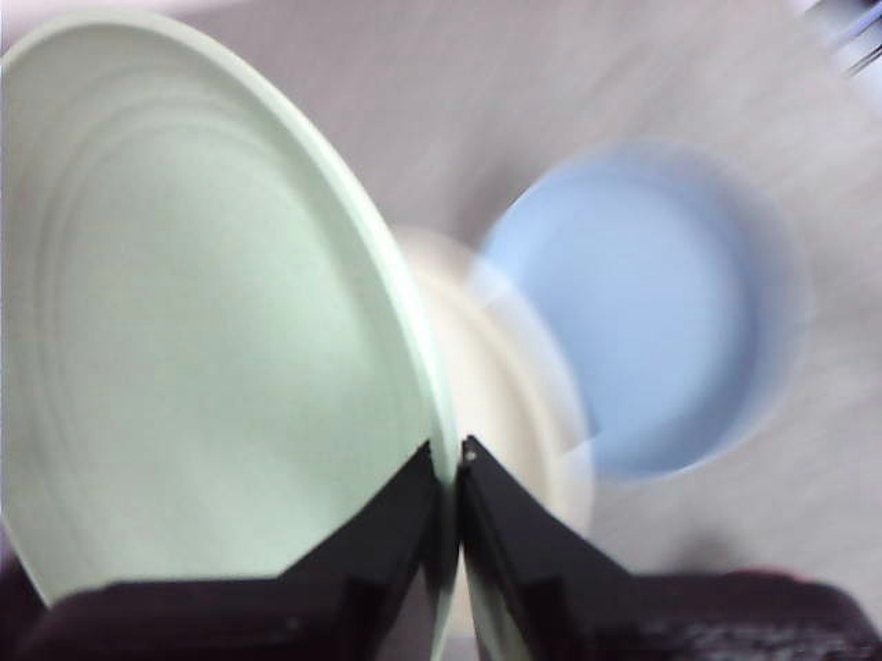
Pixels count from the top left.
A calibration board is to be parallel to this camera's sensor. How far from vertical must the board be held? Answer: 66°.
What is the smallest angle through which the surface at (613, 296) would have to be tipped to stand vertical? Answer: 42°.
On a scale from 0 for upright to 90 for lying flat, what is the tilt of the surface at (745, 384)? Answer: 20°.
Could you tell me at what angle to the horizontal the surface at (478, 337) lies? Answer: 75°.
